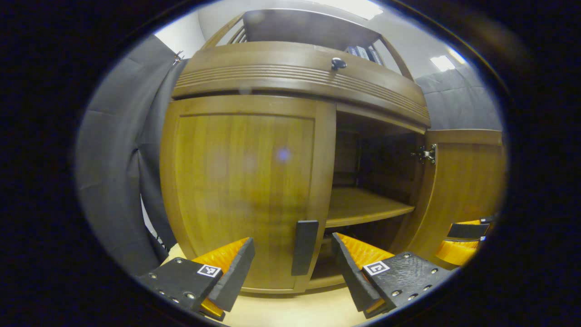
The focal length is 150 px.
Identify whichever of the surface at 227,261 and the surface at 250,132 lies farther from the camera.
The surface at 250,132

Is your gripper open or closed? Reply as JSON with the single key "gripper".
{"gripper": "open"}

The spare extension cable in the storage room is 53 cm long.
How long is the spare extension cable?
The spare extension cable is 53 cm long.

What distance is the surface at 356,94 from the camera at? (in centimeters)
19.3 centimetres

Distance of the dark vertical handle at 304,247 from the lens? (in centimeters)
19.2 centimetres

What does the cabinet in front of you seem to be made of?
Brown wood

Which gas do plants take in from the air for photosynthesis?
Plants take in carbon dioxide for photosynthesis.

How far from the surface at 186,181 is the dark vertical handle at 304,247? (in centimeters)
21.3 centimetres

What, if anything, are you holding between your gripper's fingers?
Nothing

